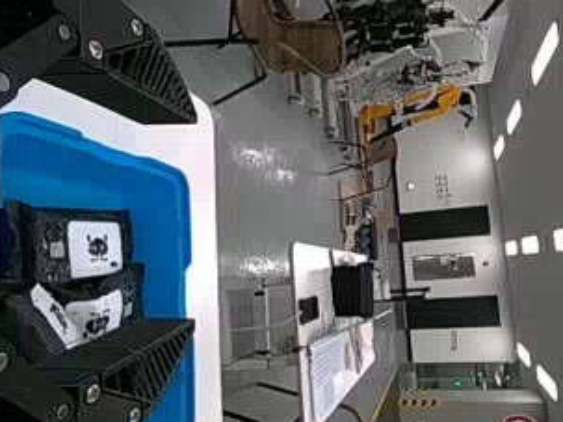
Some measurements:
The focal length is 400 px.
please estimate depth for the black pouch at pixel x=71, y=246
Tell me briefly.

The black pouch at pixel x=71, y=246 lies at roughly 39.0 centimeters from the camera.

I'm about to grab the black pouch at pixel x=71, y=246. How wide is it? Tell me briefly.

The breadth of the black pouch at pixel x=71, y=246 is about 7.0 centimeters.

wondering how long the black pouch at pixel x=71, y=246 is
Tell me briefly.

The longest visible dimension of the black pouch at pixel x=71, y=246 is 11.9 centimeters.

